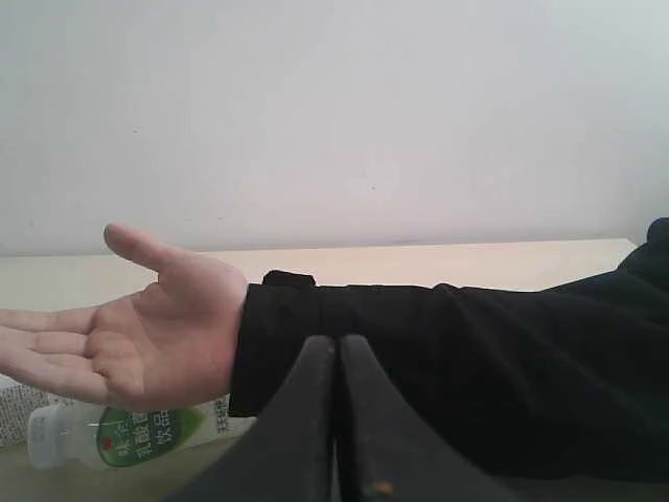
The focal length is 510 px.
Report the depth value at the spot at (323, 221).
About 71.2 cm.
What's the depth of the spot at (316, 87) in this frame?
I'd say 62.9 cm.
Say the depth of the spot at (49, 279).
About 64.6 cm from the camera.
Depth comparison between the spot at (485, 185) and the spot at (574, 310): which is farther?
The spot at (485, 185) is the more distant one.
